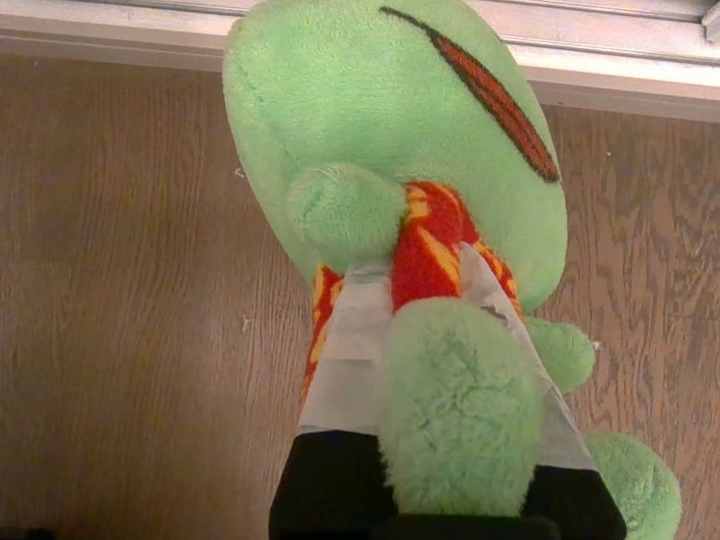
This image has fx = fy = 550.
Question: Point (703, 103) vs the green frog at (381, 87): how much deeper into the scene is the first? Roughly is fine.
Answer: Roughly 17 inches.

Question: How far is point (605, 92) from where the picture was taken? Roughly is fine.
Answer: 22 inches, roughly.

Question: Can you tell how far point (138, 486) is from the camera? Roughly is fine.
Answer: About 22 inches from the camera.

Question: Can you tell how far point (94, 94) is from the camera? Roughly is fine.
Answer: 23 inches or so.

Question: I want to know how far point (67, 88) is from the camera. Roughly is fine.
Answer: Around 23 inches.

Question: In this photo, does point (164, 379) lie less than 40 inches from the point the shot was taken from?
Answer: Yep.

Question: Estimate how far from the lens point (40, 461) is. Roughly is fine.
Answer: Close to 22 inches.

